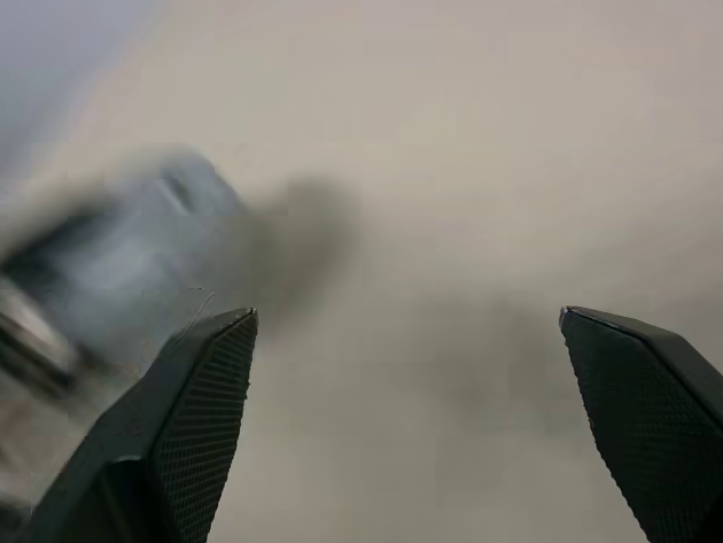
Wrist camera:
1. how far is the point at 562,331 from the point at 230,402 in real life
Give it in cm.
7.3 cm
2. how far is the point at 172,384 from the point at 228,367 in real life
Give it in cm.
1.7 cm
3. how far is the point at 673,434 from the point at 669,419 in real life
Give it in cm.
0.2 cm
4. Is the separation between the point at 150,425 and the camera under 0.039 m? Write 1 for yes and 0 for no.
0
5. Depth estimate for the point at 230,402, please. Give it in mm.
83 mm
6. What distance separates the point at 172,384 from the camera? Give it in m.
0.066 m
